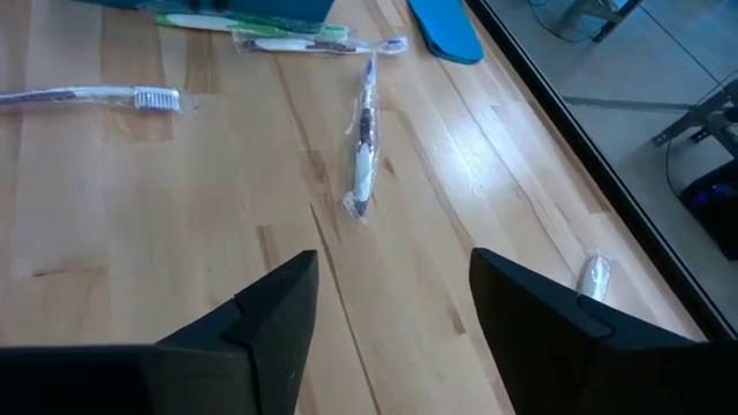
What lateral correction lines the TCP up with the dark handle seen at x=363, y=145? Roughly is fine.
Left by 14 mm.
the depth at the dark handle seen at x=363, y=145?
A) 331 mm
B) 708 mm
A
